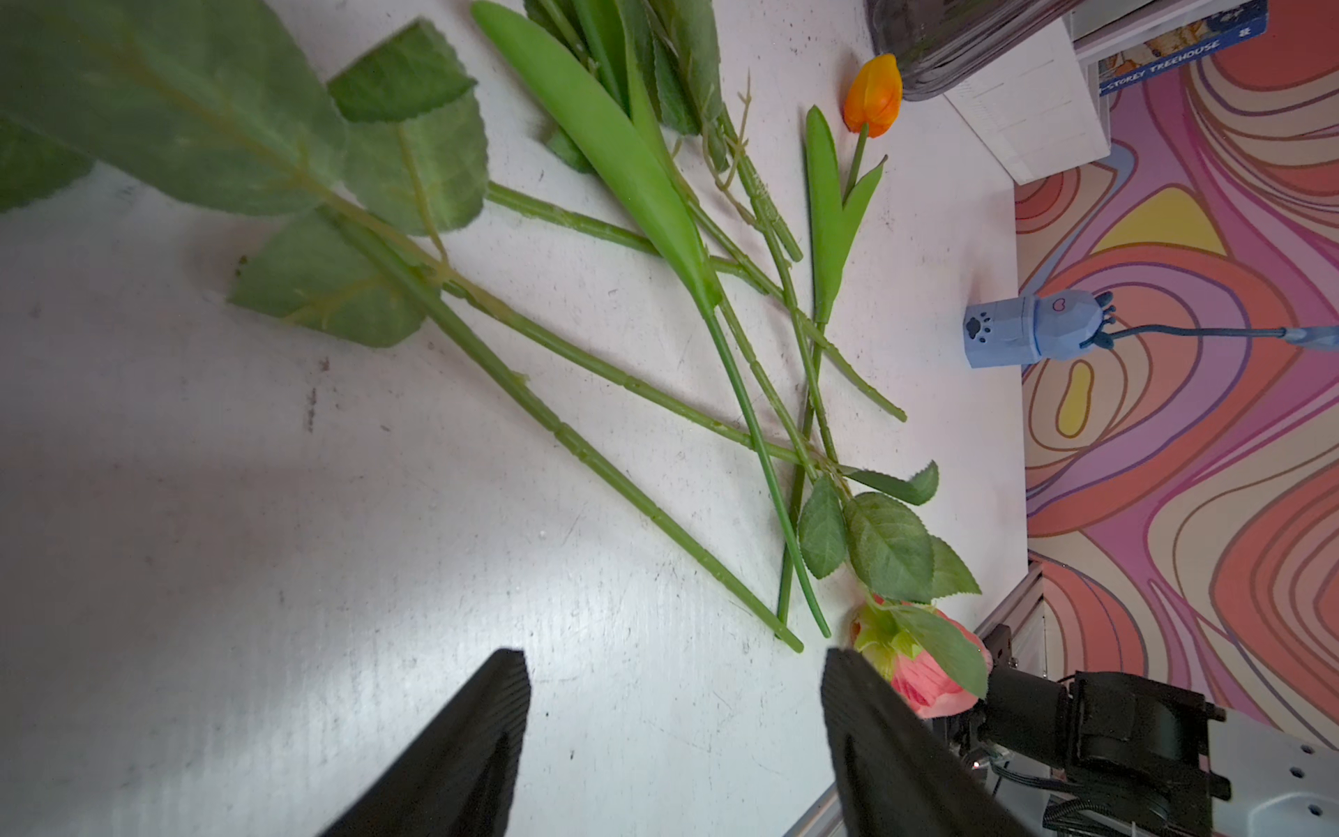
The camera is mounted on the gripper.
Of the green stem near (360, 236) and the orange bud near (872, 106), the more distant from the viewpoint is the orange bud.
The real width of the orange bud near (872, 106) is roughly 3.2 centimeters.
